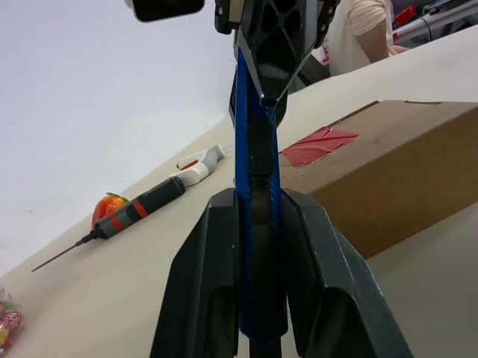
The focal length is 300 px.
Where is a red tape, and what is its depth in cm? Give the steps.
Pixel: (317, 144)
Endpoints: (288, 161), (343, 131)
Apparent span = √((343 − 288)² + (161 − 131)²) = 63 px
Actual span ≈ 4.8 cm
Depth = focal length × actual span / apparent span = 300 × 4.8 / 63 = 22.9 cm
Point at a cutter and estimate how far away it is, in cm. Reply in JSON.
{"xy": [257, 135], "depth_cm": 9.7}
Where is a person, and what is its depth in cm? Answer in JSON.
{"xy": [365, 30], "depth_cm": 92.5}
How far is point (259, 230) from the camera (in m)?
0.081
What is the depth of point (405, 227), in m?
0.166
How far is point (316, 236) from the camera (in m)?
0.066
